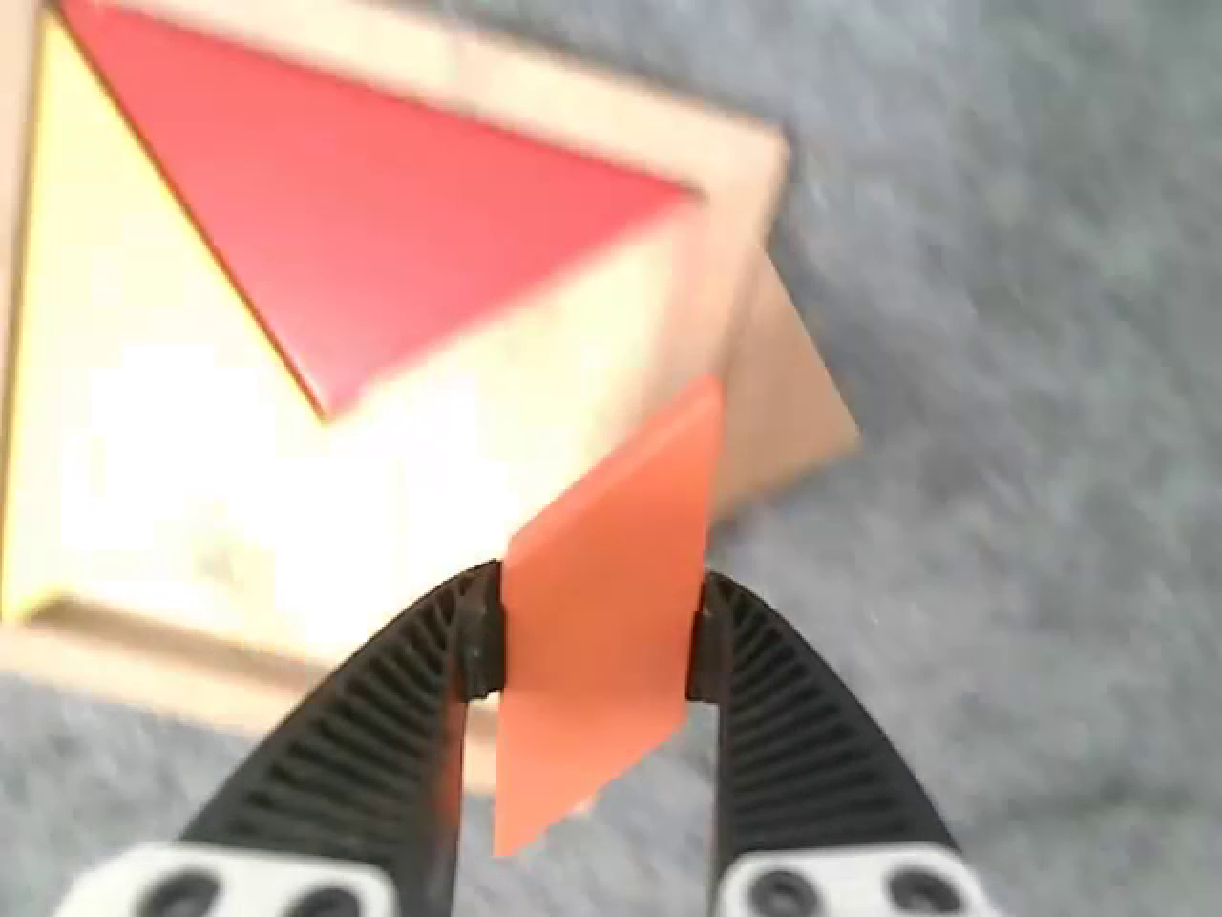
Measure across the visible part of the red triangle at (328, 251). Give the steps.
Actual size: about 4.6 cm
Edge pixels: (292, 367), (380, 90)
Apparent size = sqrt((380 - 292)^2 + (367 - 90)^2) = 291 px
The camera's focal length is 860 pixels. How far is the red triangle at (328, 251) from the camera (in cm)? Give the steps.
Distance = focal length * actual size / apparent size = 860 * 4.6 / 291 = 13.6 cm
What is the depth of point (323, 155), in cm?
13.2
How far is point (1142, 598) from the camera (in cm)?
16.1
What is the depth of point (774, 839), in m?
0.081
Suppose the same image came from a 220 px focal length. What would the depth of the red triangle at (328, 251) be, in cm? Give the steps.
Distance = focal length * actual size / apparent size = 220 * 4.6 / 291 = 3.5 cm
